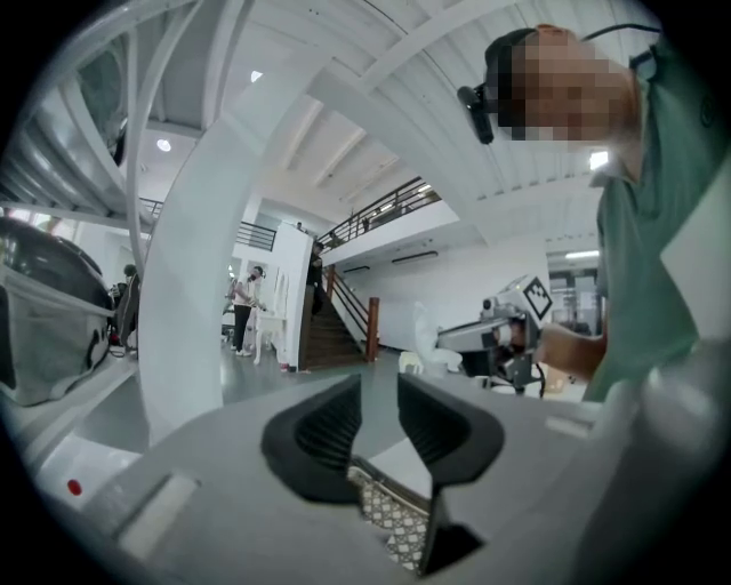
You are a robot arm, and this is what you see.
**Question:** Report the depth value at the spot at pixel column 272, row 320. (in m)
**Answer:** 2.53

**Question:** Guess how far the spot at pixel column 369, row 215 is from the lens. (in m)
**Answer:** 4.62

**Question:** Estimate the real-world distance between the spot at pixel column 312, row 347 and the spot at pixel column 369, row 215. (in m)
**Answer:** 3.74

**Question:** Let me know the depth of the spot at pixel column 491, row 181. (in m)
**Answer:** 1.72

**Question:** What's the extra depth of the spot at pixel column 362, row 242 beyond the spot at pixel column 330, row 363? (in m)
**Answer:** 1.25

